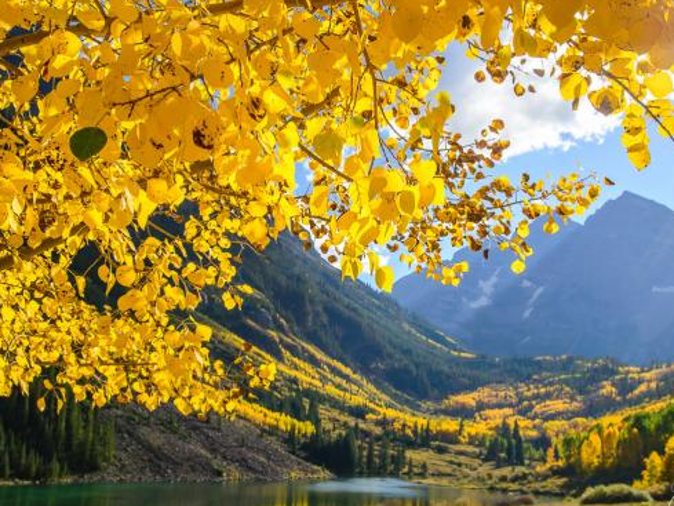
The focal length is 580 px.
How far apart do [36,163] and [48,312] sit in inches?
111

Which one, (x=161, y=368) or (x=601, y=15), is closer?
(x=601, y=15)

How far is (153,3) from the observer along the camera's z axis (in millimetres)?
2220

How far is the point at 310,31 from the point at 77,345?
6245mm

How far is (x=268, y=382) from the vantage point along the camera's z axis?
20.0ft

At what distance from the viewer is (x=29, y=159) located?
11.6 ft

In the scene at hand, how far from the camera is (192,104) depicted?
1505 millimetres

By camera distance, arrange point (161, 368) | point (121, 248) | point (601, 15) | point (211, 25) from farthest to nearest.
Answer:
point (161, 368) > point (121, 248) > point (211, 25) > point (601, 15)

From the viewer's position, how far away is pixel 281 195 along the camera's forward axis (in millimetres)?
2881

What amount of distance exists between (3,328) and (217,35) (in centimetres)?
555

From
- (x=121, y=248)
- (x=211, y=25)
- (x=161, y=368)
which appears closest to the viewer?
(x=211, y=25)

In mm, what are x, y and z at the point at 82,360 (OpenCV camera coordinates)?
(-2928, 1237, 6738)

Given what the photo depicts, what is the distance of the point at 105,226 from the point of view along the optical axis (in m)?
3.24

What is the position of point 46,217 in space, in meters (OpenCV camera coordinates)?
(-1.78, -0.22, 3.60)

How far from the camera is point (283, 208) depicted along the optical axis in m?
2.85

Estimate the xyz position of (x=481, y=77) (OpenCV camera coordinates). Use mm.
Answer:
(1061, -1282, 4188)

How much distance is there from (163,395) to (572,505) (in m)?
53.0

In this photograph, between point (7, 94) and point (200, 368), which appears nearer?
point (200, 368)

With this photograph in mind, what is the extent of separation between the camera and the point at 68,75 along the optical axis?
1884 mm

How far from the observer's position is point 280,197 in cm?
286

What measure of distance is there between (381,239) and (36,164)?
9.35 ft

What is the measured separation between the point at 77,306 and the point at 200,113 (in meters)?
5.36

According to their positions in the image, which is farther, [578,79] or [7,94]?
[7,94]
